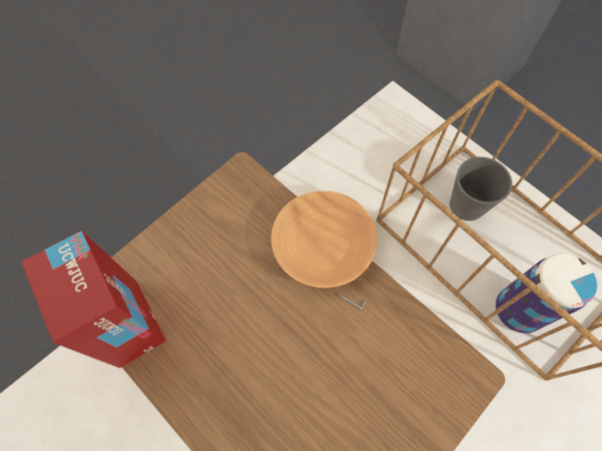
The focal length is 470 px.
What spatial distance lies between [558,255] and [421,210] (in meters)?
0.21

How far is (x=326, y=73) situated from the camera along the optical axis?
2.02 meters

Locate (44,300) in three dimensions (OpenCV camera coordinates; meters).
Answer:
(-0.254, 0.074, 0.463)

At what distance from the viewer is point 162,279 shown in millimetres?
654

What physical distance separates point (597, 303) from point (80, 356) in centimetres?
69.2

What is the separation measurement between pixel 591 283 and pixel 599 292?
0.17 metres

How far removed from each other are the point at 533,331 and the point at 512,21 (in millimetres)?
1281

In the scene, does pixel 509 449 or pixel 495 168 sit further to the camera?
pixel 495 168

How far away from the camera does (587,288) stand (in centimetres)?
50.0

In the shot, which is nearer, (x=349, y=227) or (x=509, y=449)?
(x=509, y=449)

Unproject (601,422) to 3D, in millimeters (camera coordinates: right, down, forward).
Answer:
(366, 240, 568)

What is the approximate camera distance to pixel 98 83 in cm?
202.2

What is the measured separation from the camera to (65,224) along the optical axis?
173.8cm

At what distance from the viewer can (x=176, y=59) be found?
2.07 metres

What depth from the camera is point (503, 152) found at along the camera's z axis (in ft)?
6.03

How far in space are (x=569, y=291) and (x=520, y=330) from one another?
0.390ft

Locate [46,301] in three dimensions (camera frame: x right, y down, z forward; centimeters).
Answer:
(-25.2, 7.6, 46.2)

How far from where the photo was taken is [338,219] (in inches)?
26.89

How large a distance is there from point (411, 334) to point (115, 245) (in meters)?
1.36

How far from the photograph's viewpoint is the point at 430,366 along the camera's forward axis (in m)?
0.60
